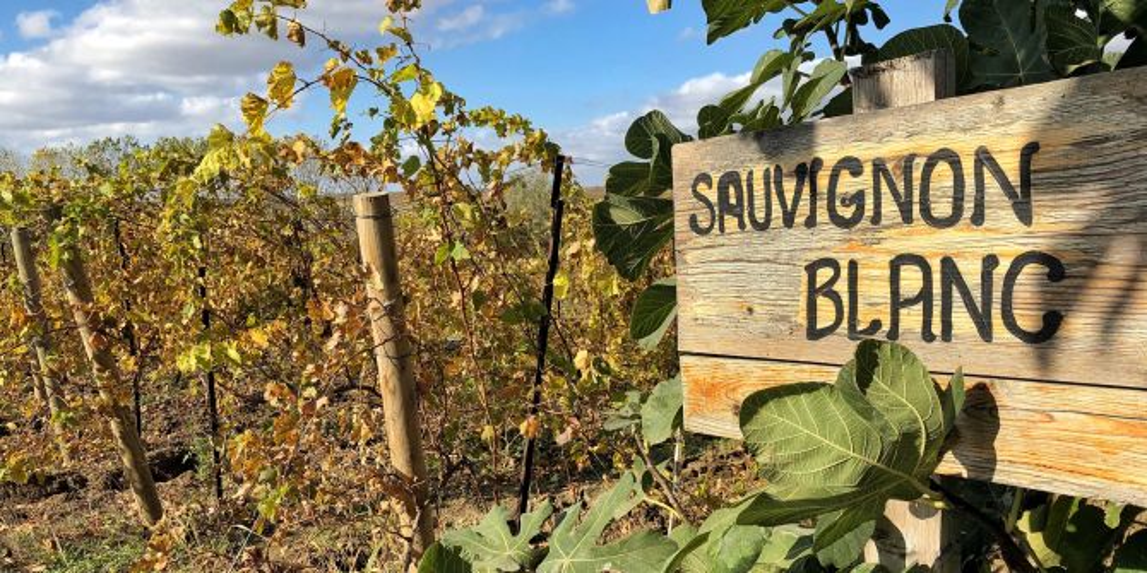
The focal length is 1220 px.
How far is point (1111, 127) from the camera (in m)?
2.517
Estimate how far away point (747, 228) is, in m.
2.885
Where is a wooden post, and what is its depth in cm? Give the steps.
Position in the image: (392, 358)
Edges: (368, 194), (420, 553)
Apparent span = sqrt((420 - 368)^2 + (553 - 194)^2) = 363 px
Physical span ≈ 138.6 cm
Depth = focal length * physical span / apparent span = 1220 * 138.6 / 363 = 465.8 cm
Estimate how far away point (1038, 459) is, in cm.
264.2
